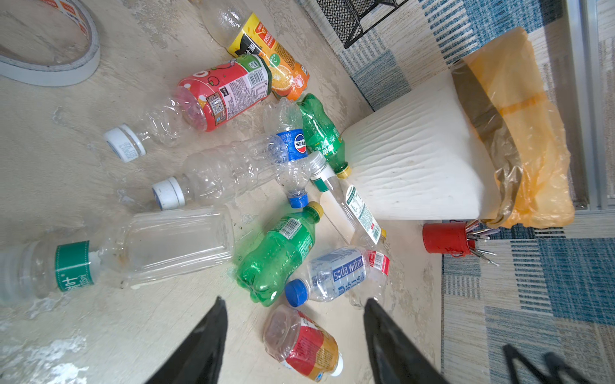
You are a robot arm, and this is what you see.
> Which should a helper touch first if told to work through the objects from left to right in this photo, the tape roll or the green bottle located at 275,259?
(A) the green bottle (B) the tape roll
B
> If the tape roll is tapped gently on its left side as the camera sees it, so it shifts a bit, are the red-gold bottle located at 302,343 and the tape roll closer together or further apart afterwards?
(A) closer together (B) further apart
A
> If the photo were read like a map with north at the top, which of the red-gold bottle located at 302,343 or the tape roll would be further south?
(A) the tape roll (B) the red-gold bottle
B
